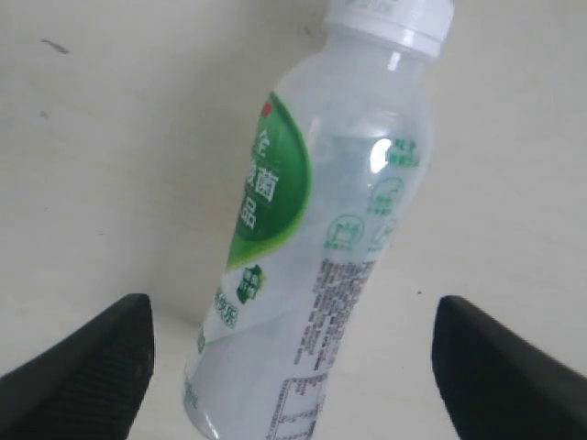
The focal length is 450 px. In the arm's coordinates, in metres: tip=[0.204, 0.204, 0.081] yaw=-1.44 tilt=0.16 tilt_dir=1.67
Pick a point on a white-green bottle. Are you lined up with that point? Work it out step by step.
White-green bottle: at (340, 229)
Where the gripper would land: (311, 268)
Gap right in the image ≈ 0.009 m
Gap up in the image ≈ 0.014 m
Image right, in the arm's axes = (cos(yaw), sin(yaw)) = (cos(-1.44), sin(-1.44)) = (0.130, -0.991)
Image up, in the arm's axes = (-sin(yaw), cos(yaw)) = (0.991, 0.130)
Move = gap right · image right + gap up · image up = 0.009 · (0.130, -0.991) + 0.014 · (0.991, 0.130) = (0.015, -0.007) m
Target = tip + move = (0.204, 0.204) + (0.015, -0.007) = (0.219, 0.197) m
Length of the move = √(0.015² + (-0.007)²) = 0.017 m
Lined up (within 0.02 m)? 0.017 < 0.02, so yes
